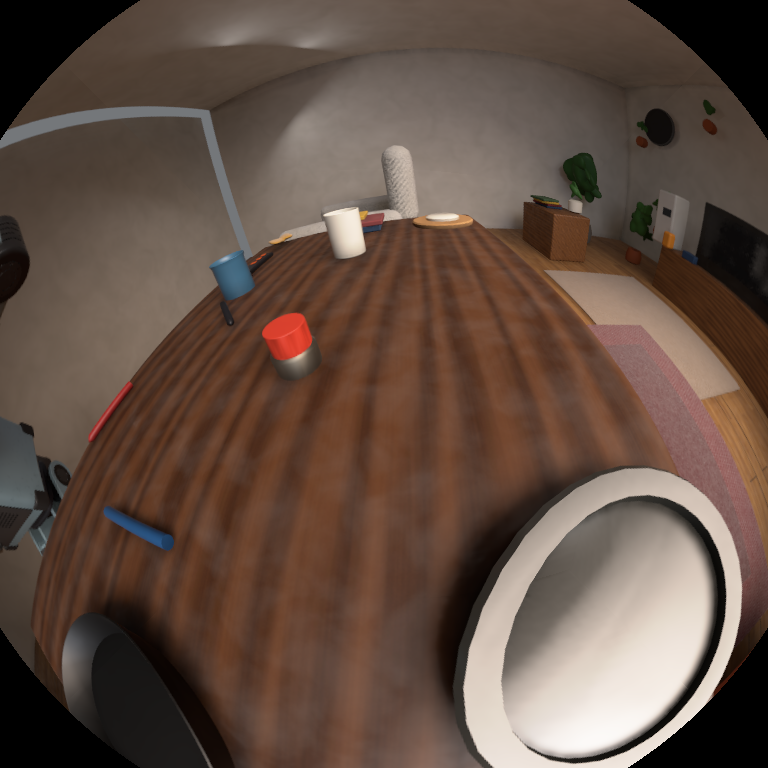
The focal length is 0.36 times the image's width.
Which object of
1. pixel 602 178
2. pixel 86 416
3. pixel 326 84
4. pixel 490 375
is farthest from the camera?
pixel 602 178

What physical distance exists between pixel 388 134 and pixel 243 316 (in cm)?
396.5

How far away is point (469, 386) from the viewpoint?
258 millimetres

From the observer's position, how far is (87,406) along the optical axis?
1429 mm

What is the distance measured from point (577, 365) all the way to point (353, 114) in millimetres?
4311

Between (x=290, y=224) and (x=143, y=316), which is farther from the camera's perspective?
(x=290, y=224)

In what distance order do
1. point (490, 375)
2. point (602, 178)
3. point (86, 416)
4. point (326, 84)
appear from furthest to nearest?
point (602, 178) > point (326, 84) > point (86, 416) > point (490, 375)

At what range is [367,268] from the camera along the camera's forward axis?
1.750 feet

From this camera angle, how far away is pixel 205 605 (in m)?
0.132

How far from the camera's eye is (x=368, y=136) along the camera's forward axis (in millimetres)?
2688

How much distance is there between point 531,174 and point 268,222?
4161 mm

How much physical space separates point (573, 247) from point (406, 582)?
3.399 metres

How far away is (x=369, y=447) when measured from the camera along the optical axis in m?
0.227

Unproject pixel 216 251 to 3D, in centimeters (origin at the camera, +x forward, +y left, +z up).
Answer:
(335.5, 259.9, 205.6)

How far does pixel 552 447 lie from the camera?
0.636 ft

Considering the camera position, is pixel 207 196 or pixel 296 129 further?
pixel 207 196

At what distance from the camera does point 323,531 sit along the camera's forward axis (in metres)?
0.178

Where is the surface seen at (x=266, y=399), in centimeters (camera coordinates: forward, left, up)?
(29.1, 13.3, -1.8)

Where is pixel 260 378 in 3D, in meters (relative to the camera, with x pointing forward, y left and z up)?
(0.321, 0.155, 0.007)

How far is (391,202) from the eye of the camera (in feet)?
5.573

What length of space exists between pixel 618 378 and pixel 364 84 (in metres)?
4.463

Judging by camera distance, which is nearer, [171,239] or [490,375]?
[490,375]

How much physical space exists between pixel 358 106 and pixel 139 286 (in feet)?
11.792
